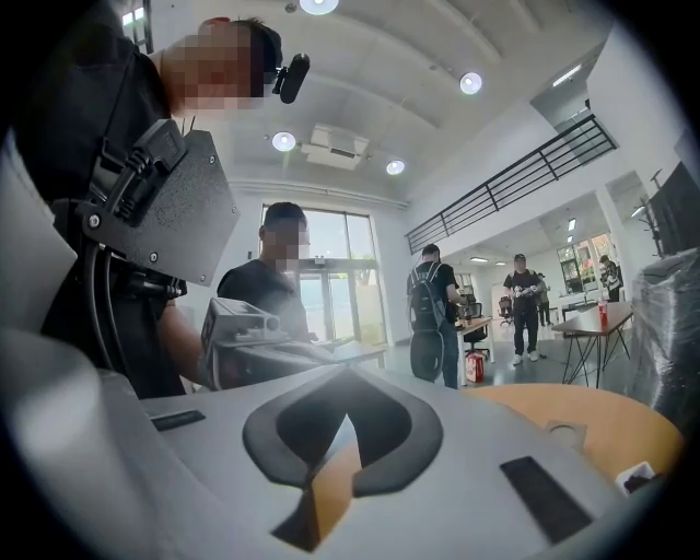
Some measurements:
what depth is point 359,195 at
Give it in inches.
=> 257
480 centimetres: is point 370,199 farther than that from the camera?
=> Yes.
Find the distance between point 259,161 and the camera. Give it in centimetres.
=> 518
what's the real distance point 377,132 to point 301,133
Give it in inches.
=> 109
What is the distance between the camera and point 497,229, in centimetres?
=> 391
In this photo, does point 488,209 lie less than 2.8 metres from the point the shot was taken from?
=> No.
